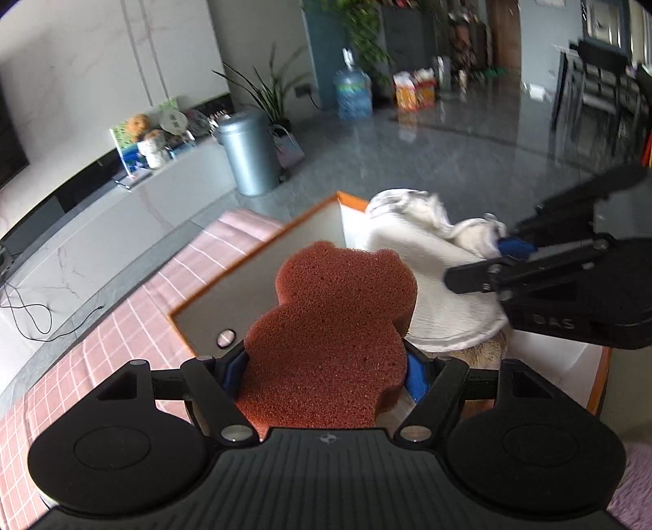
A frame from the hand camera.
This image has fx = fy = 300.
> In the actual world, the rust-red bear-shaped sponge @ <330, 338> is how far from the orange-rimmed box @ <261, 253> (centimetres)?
17.1
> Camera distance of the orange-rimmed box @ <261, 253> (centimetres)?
27.2
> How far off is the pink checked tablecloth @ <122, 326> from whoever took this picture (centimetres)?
37.0
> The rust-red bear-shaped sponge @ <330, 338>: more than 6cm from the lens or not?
yes
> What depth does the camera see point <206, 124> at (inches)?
55.4
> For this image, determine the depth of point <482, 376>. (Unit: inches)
3.3
